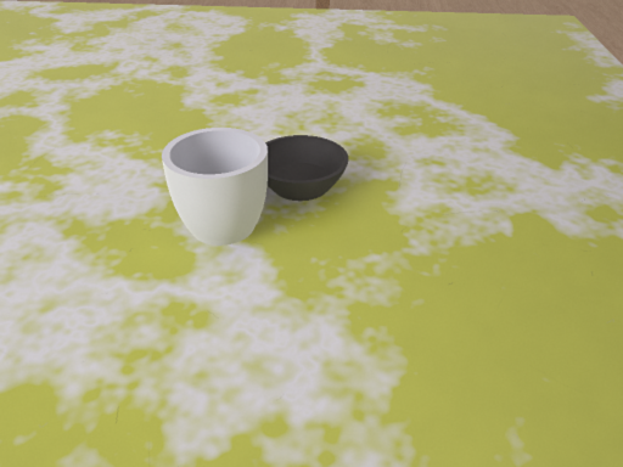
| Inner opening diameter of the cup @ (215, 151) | 0.049 meters |
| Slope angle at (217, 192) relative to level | 88° |
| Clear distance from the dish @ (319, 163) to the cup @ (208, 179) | 0.008 meters |
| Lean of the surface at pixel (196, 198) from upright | 3° |
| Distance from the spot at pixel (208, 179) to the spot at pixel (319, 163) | 0.116 meters |
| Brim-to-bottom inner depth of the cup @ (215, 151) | 0.047 meters |
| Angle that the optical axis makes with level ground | 37° |
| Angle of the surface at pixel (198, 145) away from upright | 1° |
